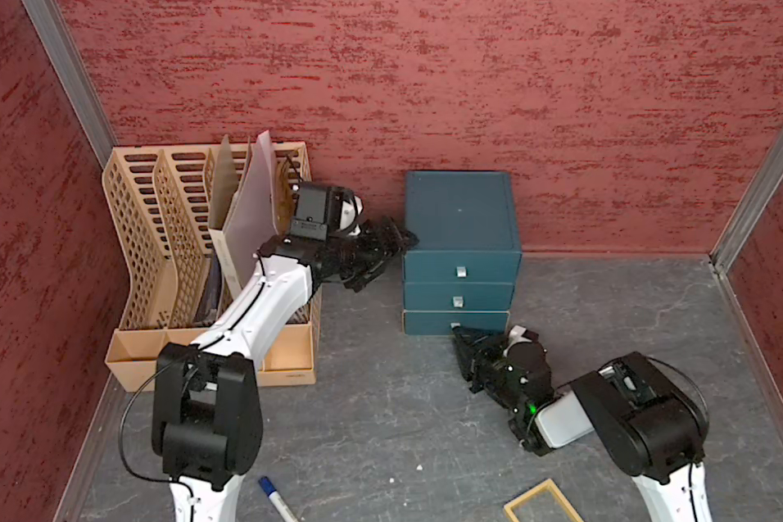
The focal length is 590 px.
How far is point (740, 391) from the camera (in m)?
1.048
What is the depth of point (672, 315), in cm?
114.0
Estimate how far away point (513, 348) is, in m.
0.892
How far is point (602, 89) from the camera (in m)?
0.980
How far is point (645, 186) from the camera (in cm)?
114.1
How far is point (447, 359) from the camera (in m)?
1.072
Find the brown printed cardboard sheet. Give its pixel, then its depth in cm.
(222, 165), 98.7 cm
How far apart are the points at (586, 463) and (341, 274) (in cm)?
49.3
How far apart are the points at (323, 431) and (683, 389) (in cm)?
62.6
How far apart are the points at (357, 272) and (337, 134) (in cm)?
31.4
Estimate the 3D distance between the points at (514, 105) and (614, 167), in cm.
24.3
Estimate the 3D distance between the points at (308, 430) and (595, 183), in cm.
70.2
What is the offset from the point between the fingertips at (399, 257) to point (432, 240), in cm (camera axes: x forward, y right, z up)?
-1.7, 5.3, 2.6
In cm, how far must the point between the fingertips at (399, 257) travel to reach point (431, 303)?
10.6
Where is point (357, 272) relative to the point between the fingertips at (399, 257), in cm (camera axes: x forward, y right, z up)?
-9.4, -5.9, -3.0
